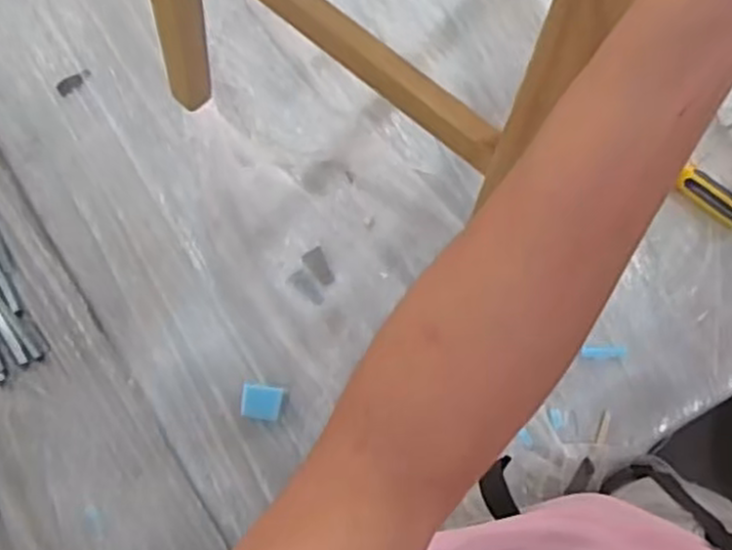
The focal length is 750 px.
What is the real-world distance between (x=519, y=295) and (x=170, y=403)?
65.9cm

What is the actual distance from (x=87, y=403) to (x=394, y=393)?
67.1 centimetres

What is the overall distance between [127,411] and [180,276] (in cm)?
16.9

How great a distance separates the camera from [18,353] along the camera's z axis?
0.899 meters

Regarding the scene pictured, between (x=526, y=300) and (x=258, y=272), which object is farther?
(x=258, y=272)

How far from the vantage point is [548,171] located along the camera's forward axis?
279 millimetres

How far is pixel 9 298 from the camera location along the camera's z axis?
0.922 metres

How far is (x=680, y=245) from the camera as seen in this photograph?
85.2 centimetres

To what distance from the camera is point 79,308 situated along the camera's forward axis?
0.912 metres

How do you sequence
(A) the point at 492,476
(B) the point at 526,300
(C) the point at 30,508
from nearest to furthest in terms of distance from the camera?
1. (B) the point at 526,300
2. (A) the point at 492,476
3. (C) the point at 30,508

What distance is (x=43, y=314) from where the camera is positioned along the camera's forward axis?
0.916 m

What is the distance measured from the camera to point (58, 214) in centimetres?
94.1

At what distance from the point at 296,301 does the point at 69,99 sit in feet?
1.277

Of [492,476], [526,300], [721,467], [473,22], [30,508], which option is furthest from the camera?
[721,467]

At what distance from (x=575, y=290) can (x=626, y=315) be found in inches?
23.40

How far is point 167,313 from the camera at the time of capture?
35.23 inches

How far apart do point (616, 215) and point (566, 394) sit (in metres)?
0.588

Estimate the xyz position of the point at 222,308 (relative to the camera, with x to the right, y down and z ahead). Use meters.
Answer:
(-0.169, 0.041, 0.886)

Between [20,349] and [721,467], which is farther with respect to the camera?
[721,467]

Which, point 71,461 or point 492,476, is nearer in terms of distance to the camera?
point 492,476

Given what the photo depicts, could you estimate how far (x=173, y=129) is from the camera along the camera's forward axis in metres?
0.943

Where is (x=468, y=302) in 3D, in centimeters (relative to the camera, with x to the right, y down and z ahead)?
(4.0, 1.1, 29.4)

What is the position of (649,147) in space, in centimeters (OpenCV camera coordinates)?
(10.0, -4.4, 27.0)
